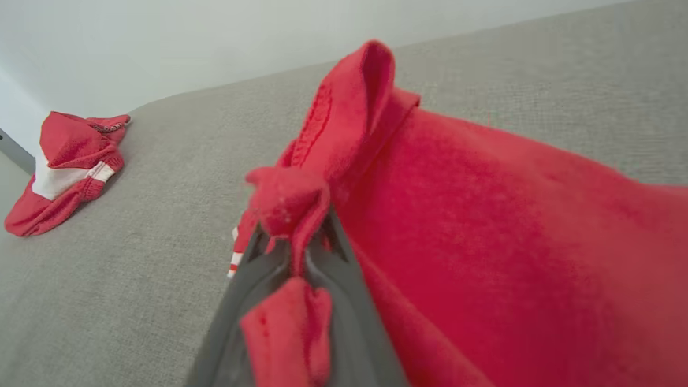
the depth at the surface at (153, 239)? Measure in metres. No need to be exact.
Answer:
0.29 metres
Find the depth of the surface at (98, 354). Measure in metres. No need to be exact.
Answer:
0.24 metres
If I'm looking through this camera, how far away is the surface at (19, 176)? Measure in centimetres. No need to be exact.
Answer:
102 centimetres
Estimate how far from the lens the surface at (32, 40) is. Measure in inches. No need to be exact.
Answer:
32 inches
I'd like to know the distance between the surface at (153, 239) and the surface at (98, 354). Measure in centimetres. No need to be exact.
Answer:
9 centimetres
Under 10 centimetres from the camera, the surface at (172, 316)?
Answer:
no
